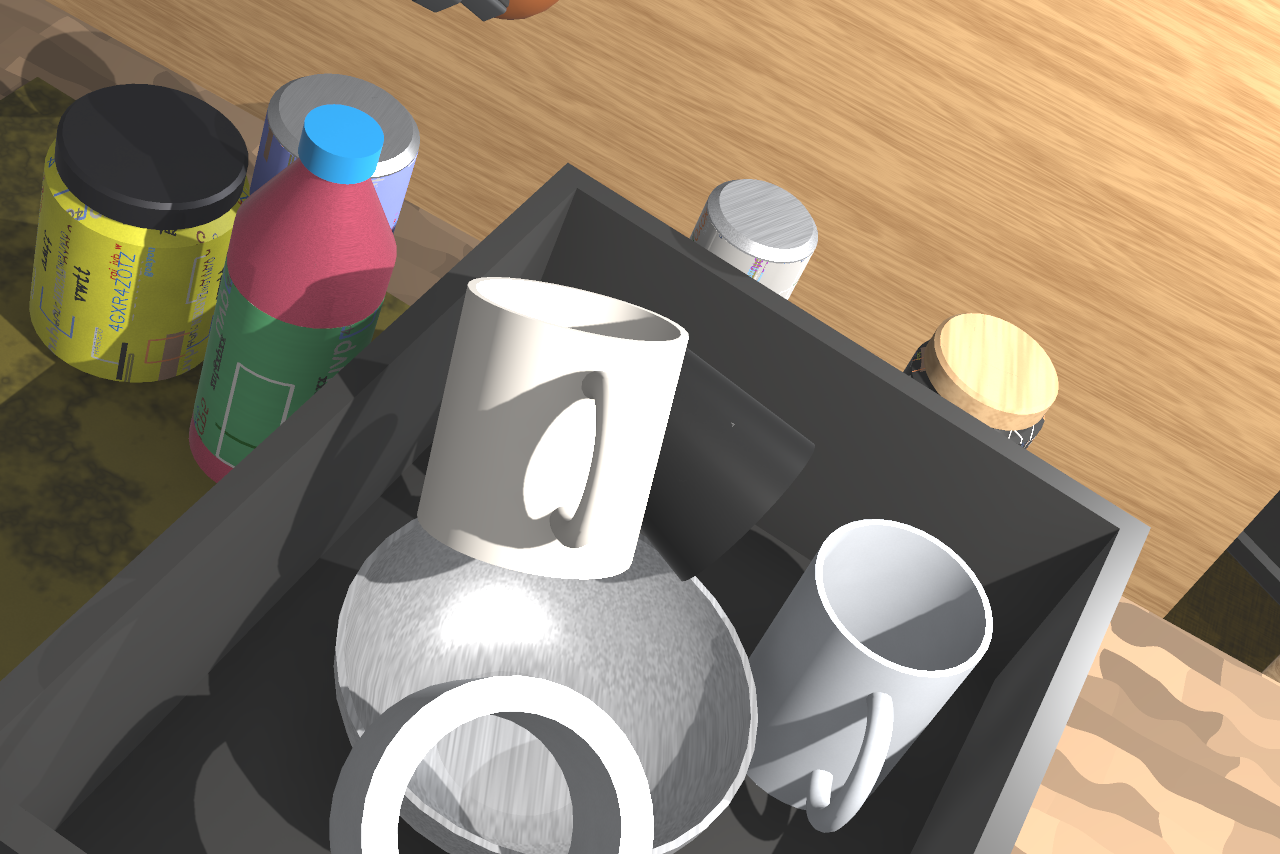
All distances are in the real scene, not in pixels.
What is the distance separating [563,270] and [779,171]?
1.469 ft

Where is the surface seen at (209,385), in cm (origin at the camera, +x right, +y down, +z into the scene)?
(-17.9, -1.7, 74.3)

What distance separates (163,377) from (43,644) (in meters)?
0.250

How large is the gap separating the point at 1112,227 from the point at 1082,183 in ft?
0.120

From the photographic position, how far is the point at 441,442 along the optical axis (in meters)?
0.643

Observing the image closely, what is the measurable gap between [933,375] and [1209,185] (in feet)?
1.364

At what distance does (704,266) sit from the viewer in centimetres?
78.3

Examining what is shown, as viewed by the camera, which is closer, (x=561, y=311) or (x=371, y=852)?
(x=371, y=852)

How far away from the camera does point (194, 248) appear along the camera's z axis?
0.737 meters

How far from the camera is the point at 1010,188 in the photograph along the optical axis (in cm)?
117.6

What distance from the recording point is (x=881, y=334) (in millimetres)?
1287

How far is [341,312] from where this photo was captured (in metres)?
0.696

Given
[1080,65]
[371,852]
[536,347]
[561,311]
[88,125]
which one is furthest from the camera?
[1080,65]

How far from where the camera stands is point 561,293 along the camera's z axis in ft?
2.248

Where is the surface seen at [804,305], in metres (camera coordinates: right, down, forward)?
(0.119, -0.088, 1.298)

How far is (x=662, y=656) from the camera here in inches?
29.64

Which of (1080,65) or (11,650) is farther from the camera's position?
(1080,65)
